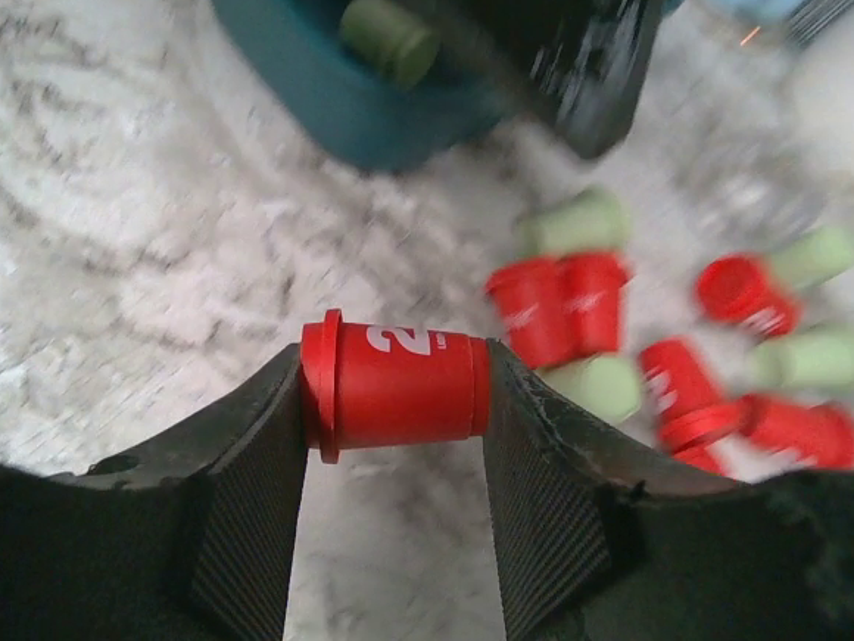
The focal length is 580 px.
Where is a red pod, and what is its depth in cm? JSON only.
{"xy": [735, 288], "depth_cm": 27.6}
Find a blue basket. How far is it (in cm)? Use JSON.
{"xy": [277, 13], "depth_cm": 20.8}
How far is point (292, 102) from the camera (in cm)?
24.7
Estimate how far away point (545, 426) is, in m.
0.092
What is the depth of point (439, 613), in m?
0.201
